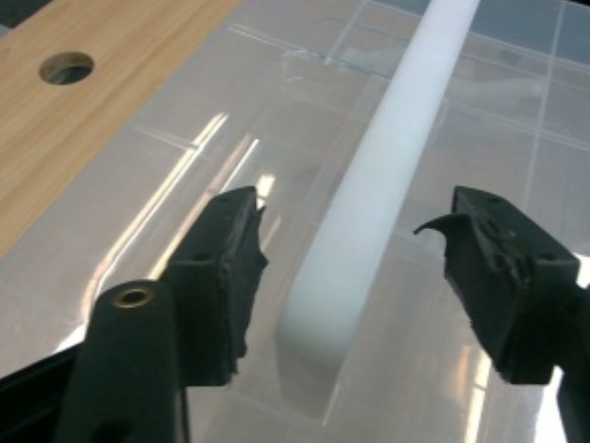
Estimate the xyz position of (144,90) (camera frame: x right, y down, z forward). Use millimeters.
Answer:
(-140, -123, 423)

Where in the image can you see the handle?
(380, 179)

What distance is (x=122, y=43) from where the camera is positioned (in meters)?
0.460

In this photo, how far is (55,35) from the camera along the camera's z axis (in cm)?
46.5

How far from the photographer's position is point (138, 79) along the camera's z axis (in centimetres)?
43.1

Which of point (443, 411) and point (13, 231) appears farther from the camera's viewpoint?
point (13, 231)

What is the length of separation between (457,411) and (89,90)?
0.408 m

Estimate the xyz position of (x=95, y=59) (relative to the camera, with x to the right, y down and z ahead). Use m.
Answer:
(-0.195, -0.159, 0.445)

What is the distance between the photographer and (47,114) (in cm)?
40.4

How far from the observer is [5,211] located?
34.7 centimetres

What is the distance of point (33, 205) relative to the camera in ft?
1.152

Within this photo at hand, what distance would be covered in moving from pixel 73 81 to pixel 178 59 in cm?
10.0

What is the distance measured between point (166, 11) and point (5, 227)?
29.0 centimetres

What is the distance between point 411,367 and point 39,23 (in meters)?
0.495

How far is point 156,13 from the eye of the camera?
49.0cm

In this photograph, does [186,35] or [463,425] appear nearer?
[463,425]

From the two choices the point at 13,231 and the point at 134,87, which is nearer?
the point at 13,231

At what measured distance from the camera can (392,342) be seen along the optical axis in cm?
28.3
